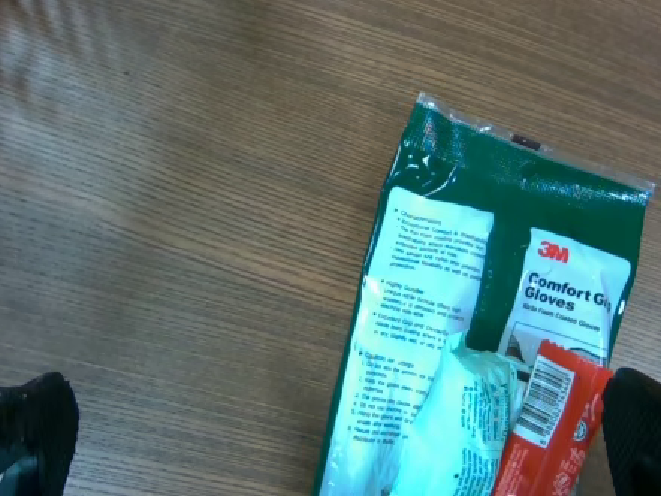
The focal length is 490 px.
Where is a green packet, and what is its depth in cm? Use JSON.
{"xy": [504, 251], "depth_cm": 23.1}
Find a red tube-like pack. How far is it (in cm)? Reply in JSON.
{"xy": [561, 419], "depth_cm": 18.7}
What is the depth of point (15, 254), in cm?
21.1
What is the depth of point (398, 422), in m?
0.22
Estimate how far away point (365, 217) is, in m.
0.24
